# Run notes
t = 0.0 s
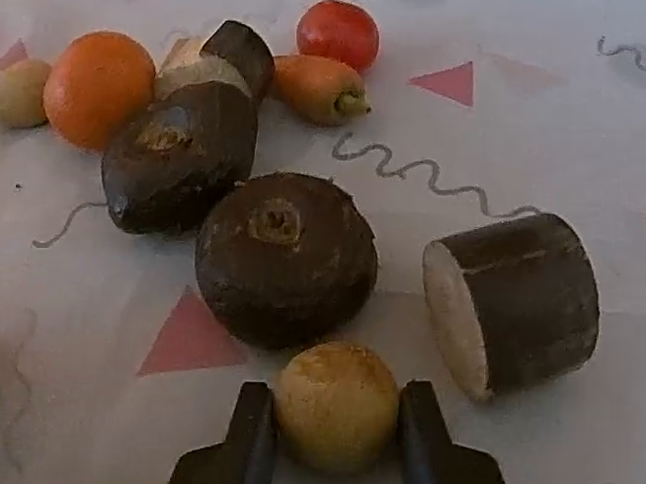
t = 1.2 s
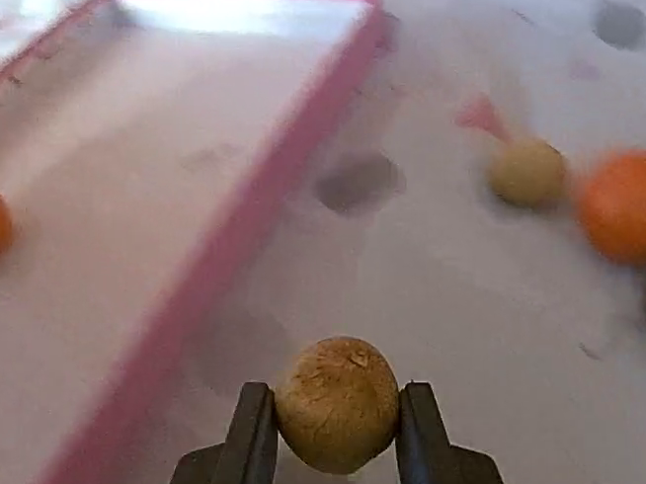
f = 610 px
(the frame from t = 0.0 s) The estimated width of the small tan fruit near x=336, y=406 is 2.4 cm.
